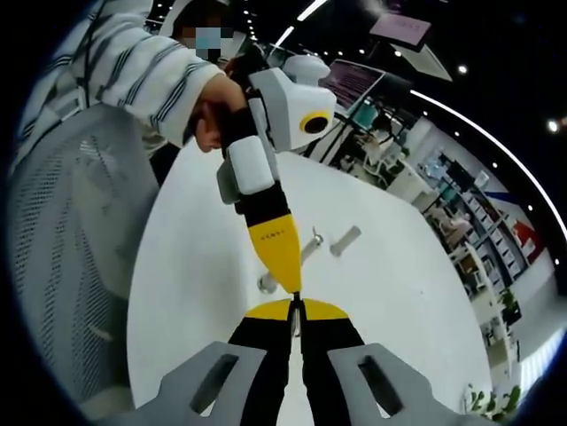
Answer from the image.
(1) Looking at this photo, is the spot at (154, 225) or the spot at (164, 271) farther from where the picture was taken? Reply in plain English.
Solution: The spot at (154, 225) is further.
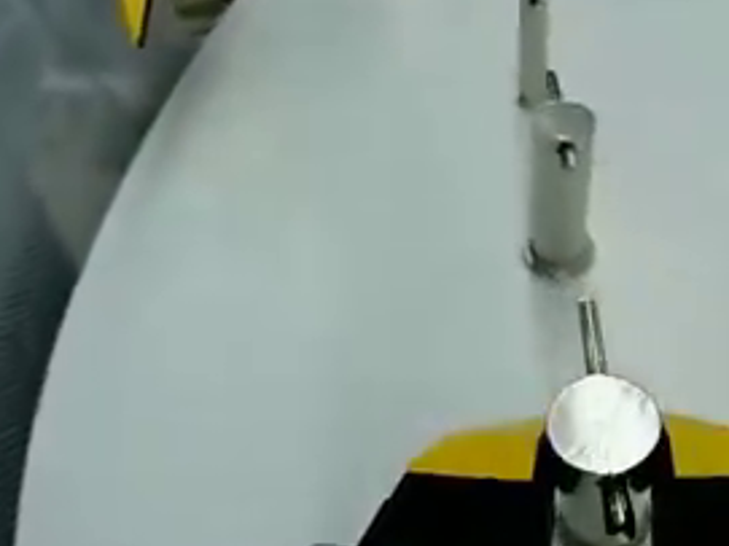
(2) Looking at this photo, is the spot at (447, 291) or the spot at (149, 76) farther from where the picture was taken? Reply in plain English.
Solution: The spot at (149, 76) is further.
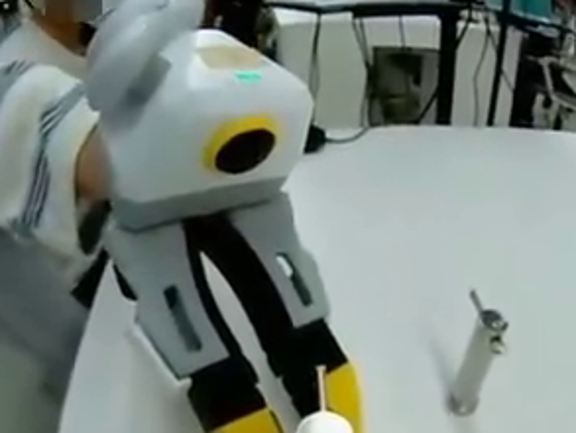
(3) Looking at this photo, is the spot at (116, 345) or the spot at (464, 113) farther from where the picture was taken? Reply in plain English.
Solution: The spot at (464, 113) is further.
